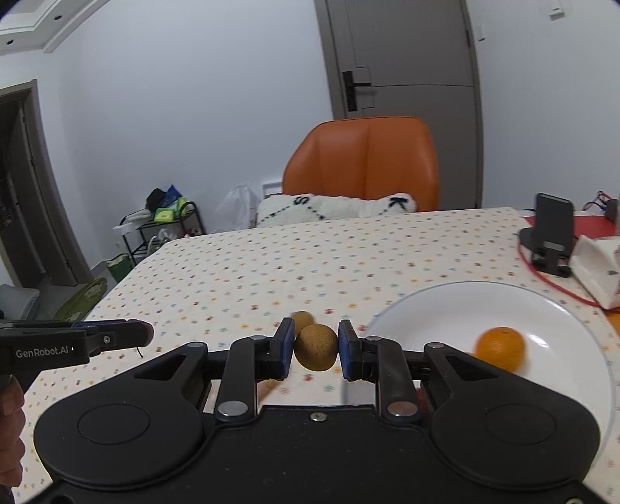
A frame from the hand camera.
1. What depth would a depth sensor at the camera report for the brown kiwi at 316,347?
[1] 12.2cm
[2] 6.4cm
[1]
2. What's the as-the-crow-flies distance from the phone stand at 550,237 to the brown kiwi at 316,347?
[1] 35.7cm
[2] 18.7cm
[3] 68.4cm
[1]
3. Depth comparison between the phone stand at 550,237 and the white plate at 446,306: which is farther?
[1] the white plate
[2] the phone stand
[2]
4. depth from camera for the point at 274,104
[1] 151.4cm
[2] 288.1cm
[1]
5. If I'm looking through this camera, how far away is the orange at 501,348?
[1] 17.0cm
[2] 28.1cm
[1]
